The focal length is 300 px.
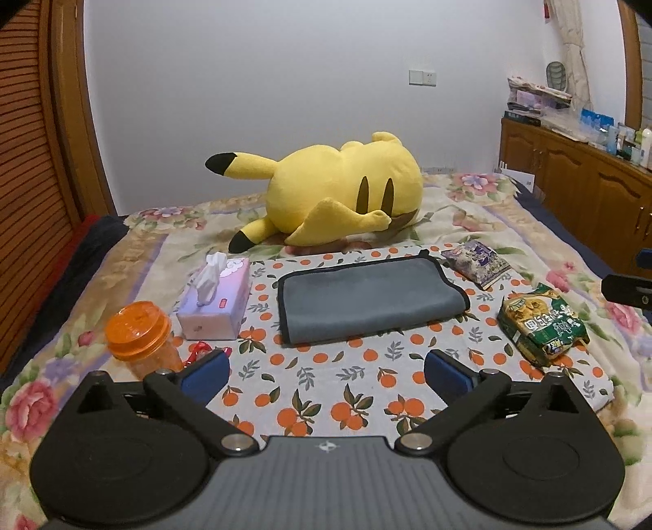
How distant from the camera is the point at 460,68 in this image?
4.449 feet

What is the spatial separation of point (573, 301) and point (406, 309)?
1.303 feet

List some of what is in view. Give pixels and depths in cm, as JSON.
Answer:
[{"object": "orange-print cloth", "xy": [326, 391], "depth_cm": 36.4}, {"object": "tissue box", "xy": [218, 304], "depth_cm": 42.6}, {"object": "wooden cabinet", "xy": [579, 184], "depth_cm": 105.4}, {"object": "grey towel", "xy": [367, 300], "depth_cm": 48.5}, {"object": "green snack bag", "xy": [542, 326], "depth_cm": 36.8}, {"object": "orange-lidded jar", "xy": [141, 338], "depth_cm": 26.4}]

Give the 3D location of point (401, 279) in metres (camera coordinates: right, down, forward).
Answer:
(0.130, -0.005, 0.534)

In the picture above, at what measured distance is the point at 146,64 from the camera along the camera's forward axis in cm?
112.9

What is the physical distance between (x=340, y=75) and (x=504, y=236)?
1.266 meters

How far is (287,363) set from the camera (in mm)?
405

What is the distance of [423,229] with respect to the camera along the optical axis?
0.757 metres

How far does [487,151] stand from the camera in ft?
5.524

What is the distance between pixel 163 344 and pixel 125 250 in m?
0.552

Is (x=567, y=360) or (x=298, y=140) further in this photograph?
(x=298, y=140)

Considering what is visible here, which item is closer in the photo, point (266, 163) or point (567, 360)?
point (567, 360)

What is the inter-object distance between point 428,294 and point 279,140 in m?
1.410

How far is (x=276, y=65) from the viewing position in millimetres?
1295

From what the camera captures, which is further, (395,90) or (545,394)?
(395,90)

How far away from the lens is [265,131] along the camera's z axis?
150.7cm

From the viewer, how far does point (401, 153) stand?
0.664 meters

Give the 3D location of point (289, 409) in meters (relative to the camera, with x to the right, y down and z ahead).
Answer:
(-0.048, 0.154, 0.343)
